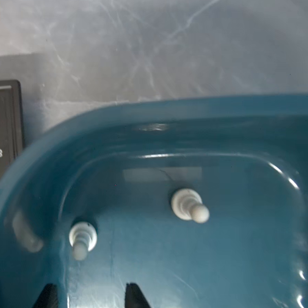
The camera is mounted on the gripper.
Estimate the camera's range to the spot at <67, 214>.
0.123 metres, roughly.
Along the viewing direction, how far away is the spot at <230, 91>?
Approximately 0.146 metres.
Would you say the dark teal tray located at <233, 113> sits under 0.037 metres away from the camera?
No
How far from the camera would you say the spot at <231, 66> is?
Roughly 0.145 metres from the viewpoint.
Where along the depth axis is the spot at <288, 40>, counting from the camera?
That's 0.151 metres.
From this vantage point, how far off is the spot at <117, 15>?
Estimated at 0.131 metres.
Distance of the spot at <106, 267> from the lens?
Approximately 0.131 metres.
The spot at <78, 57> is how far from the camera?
It's 0.127 metres away.
